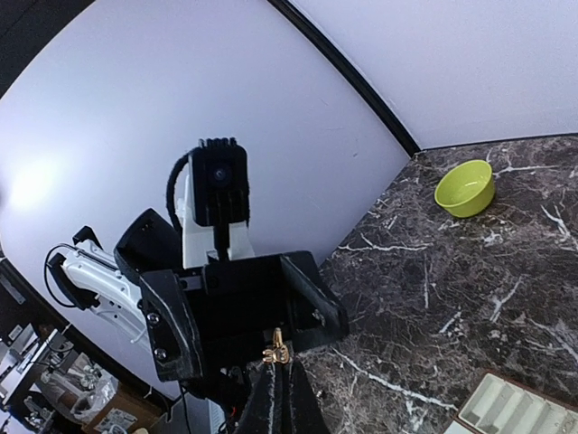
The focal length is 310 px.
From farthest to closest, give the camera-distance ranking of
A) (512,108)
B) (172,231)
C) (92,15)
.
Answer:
(92,15) → (512,108) → (172,231)

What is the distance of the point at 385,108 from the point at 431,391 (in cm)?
72.4

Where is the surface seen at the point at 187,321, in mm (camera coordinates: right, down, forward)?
(-40, 44, 124)

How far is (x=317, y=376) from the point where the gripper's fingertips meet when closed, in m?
0.424

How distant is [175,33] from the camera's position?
0.658 m

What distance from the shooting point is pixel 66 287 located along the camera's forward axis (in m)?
0.388

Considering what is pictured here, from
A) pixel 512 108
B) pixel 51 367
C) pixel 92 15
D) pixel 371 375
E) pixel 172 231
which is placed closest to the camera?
pixel 172 231

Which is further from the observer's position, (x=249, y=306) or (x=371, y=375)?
(x=371, y=375)

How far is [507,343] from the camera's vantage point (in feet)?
0.852

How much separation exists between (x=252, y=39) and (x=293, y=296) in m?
0.737

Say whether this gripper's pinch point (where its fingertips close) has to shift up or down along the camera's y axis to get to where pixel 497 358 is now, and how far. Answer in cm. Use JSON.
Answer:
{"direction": "down", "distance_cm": 10.2}

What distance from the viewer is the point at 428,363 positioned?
12.92 inches

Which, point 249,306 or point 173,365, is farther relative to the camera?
point 249,306

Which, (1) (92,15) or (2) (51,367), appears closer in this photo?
(1) (92,15)

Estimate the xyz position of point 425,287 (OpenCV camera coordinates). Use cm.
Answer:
(22.2, 10.7, 43.0)

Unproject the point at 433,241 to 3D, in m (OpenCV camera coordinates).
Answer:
(0.266, 0.042, 0.493)

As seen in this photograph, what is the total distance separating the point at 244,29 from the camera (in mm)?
704

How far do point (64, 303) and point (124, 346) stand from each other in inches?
7.54

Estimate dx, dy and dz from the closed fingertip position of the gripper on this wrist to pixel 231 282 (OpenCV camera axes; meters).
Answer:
(-0.031, -0.012, 0.094)

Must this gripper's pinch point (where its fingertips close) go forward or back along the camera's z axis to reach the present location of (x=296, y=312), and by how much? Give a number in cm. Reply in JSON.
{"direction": "forward", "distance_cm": 9.1}

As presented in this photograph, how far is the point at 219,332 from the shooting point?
0.183m

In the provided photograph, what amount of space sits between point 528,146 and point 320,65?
55.8 centimetres

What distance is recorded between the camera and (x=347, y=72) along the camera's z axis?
765 millimetres

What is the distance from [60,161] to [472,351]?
0.874 metres

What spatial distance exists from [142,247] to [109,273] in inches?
5.98

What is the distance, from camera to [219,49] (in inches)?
27.28

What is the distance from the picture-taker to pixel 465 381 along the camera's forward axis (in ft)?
0.881
